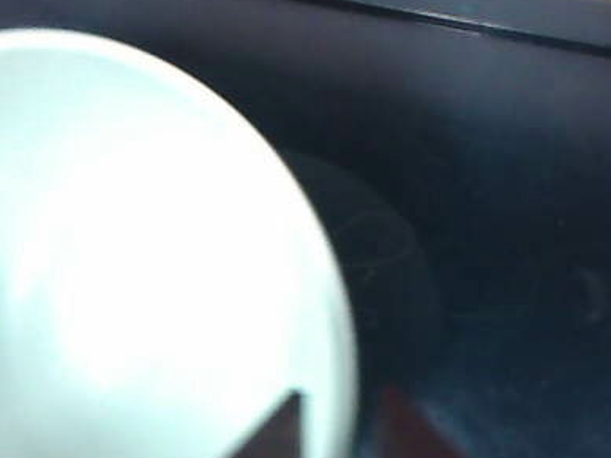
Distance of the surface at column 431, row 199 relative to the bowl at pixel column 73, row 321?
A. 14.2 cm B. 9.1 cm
B. 9.1 cm
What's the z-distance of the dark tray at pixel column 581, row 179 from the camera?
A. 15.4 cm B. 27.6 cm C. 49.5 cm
A. 15.4 cm
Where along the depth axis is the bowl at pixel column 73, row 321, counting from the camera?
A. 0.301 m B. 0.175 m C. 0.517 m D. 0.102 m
B. 0.175 m
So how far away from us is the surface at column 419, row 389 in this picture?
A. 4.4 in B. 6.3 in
B. 6.3 in
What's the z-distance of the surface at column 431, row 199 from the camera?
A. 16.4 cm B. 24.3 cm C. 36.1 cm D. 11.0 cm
A. 16.4 cm
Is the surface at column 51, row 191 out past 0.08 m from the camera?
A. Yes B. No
A. Yes
